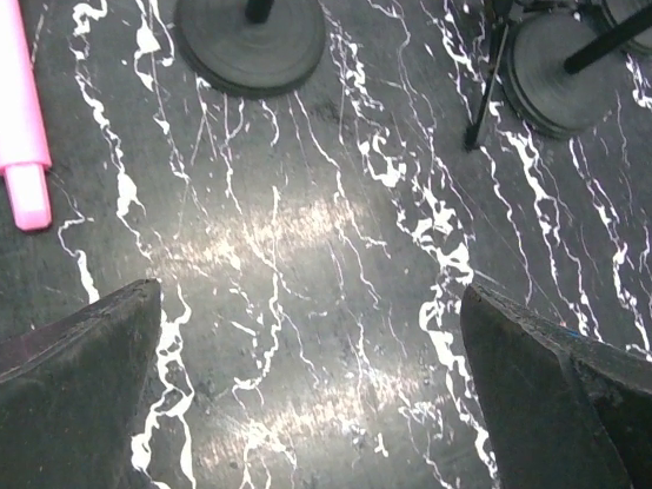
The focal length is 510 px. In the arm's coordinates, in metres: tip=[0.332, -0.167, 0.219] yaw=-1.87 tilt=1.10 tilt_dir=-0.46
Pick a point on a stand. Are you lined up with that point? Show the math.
Stand: pixel (247, 15)
Spot straight below the gripper: (220, 316)
Offset right in the image: about 0.008 m
Offset up in the image: about 0.204 m
Image right, in the arm's axes = (cos(yaw), sin(yaw)) = (cos(-1.87), sin(-1.87)) = (-0.295, -0.956)
Image up, in the arm's axes = (-sin(yaw), cos(yaw)) = (0.956, -0.295)
Move = offset right * image right + offset up * image up = 0.008 * (-0.295, -0.956) + 0.204 * (0.956, -0.295) = (0.193, -0.068) m
Target = tip + move = (0.332, -0.167) + (0.193, -0.068) = (0.525, -0.235) m
Length of the move = sqrt(0.193^2 + (-0.068)^2) = 0.205 m
Lined up (within 0.02 m)? 0.205 >= 0.02, so no
